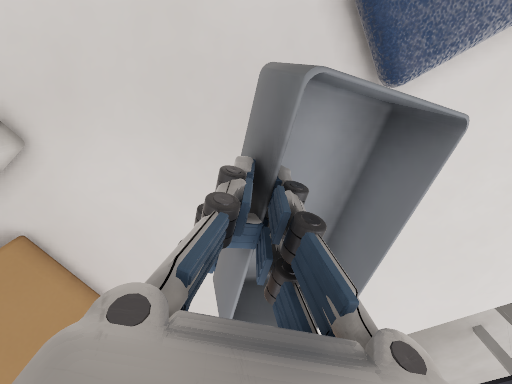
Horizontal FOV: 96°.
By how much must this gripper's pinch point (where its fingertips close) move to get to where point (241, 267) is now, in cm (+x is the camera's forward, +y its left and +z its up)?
(1.6, 1.0, -4.6)

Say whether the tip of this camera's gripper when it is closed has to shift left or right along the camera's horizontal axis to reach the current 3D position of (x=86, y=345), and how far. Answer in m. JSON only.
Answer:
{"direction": "left", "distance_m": 0.027}

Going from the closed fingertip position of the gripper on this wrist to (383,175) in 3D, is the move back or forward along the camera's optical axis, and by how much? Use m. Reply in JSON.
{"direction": "forward", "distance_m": 0.059}

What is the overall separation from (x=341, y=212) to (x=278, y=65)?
0.170m

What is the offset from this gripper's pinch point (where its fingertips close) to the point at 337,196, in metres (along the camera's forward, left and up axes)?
(0.095, -0.087, 0.003)

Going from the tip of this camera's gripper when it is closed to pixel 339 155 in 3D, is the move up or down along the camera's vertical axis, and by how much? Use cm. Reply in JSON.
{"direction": "up", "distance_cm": 4.3}

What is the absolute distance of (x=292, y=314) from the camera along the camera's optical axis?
0.092 meters

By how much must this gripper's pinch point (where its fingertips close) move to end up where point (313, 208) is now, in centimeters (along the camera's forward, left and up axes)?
(9.4, -6.1, -0.9)

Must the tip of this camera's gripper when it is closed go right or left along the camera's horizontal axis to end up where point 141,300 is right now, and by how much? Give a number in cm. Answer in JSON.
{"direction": "left", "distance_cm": 2.3}

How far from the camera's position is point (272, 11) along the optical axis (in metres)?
0.329

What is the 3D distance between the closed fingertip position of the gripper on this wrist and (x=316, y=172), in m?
0.096

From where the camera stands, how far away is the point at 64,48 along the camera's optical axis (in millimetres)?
350

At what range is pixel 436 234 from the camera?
504 millimetres

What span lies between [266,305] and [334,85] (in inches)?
8.51

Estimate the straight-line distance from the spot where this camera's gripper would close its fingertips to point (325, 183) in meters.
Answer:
0.109

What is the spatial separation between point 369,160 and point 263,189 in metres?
0.139

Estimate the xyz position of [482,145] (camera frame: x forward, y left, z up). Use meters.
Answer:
(0.415, -0.407, 0.084)

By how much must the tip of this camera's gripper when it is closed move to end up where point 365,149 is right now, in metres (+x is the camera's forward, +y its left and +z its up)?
(0.075, -0.107, 0.049)

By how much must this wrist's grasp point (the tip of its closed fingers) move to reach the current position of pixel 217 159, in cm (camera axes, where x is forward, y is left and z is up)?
(27.9, 7.1, 6.8)

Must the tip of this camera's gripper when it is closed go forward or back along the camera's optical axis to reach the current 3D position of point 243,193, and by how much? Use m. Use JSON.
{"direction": "back", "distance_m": 0.042}
